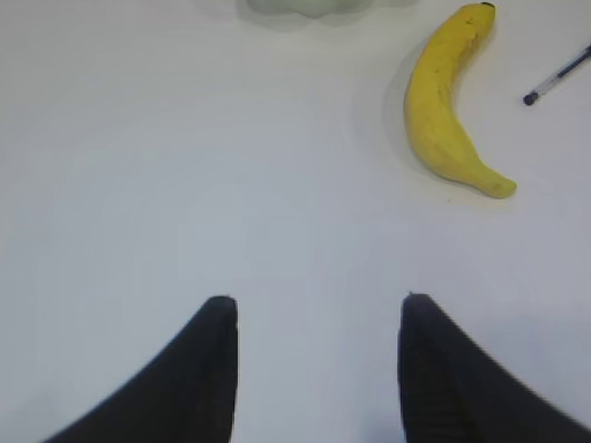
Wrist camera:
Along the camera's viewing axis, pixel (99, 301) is thirty-seven centimetres out.
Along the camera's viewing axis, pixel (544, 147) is forty-two centimetres out.
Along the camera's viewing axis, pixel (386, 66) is forty-eight centimetres out.
